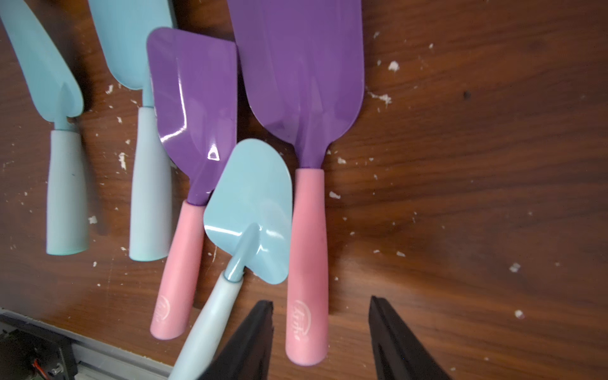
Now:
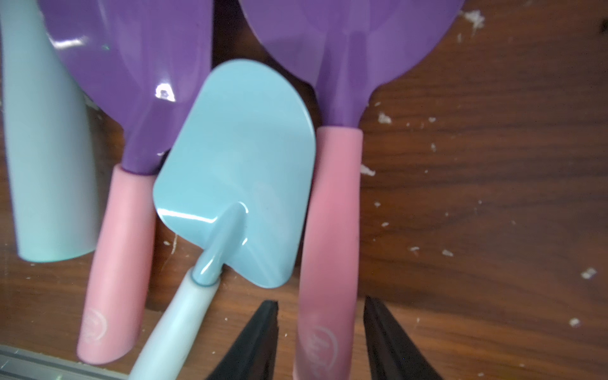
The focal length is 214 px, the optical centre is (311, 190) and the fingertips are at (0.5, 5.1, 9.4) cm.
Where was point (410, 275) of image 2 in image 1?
[376, 273]
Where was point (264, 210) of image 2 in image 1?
[269, 226]
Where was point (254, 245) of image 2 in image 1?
[264, 252]
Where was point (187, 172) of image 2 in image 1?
[223, 202]
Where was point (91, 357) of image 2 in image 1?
[158, 333]
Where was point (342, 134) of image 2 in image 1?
[310, 173]
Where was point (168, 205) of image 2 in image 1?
[213, 224]
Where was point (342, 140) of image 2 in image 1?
[310, 177]
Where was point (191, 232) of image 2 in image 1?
[225, 243]
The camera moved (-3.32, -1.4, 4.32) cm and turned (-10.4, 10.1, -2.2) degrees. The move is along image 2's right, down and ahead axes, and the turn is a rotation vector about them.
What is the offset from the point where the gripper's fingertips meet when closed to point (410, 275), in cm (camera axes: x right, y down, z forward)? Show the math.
Match in image 1: (376, 273)
Lens distortion: small
Corrected for the turn = (376, 273) rotated by (10.4, -10.1, 2.2) degrees = (332, 230)
Parallax in x = 332 - 410 = -78 px
Pixels from centre = 332 - 311 = 21 px
Depth = (focal length × move right - pixels from centre × move ahead) / parallax = (214 × (-3.32) - 21 × 4.32) / (-78) = (-710.48 - 90.72) / (-78) = -801.2 / (-78) = 10.3 cm
Right of the camera ≈ 4.7 cm
Down from the camera ≈ 3.8 cm
From the fingertips = (right, down, depth) - fingertips = (4.7, 3.8, 10.3) - (0.5, 5.1, 9.4) = (4.2, -1.3, 0.9) cm
Between the fingers? maybe
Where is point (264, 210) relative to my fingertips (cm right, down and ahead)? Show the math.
Match in image 1: (269, 226)
Lens distortion: small
Corrected for the turn = (269, 226) rotated by (10.4, -10.1, 2.2) degrees = (228, 185)
Parallax in x = 228 - 264 = -36 px
Pixels from centre = 228 - 311 = -83 px
Depth = (focal length × move right - pixels from centre × move ahead) / parallax = (214 × (-3.32) - (-83) × 4.32) / (-36) = (-710.48 - (-358.56)) / (-36) = -351.92 / (-36) = 9.8 cm
Right of the camera = (x - centre x) × depth / focal length = (264 - 311) × 9.8 / 214 = -2.2 cm
Down from the camera = (y - centre y) × depth / focal length = (210 - 190) × 9.8 / 214 = 0.9 cm
From the fingertips = (right, down, depth) - fingertips = (-2.2, 0.9, 9.8) - (0.5, 5.1, 9.4) = (-2.7, -4.2, 0.4) cm
Between the fingers? no
